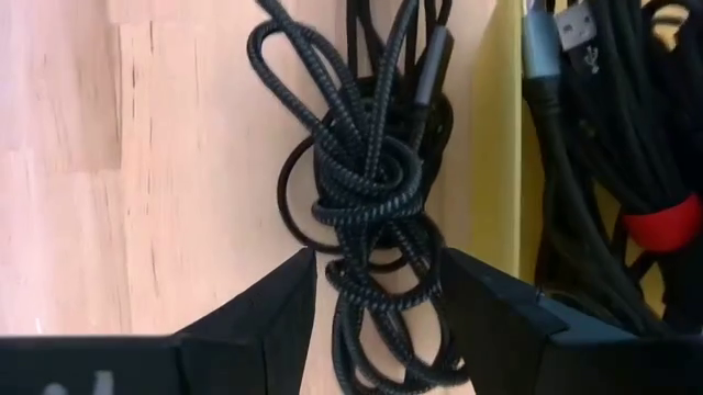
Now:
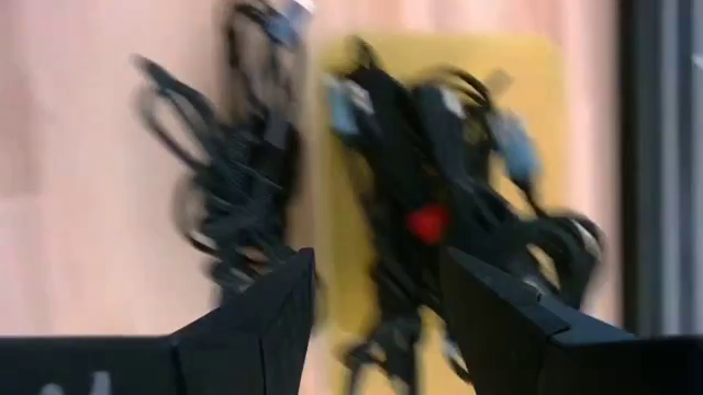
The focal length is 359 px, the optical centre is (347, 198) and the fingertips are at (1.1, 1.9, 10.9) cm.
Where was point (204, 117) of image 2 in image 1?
[331, 62]
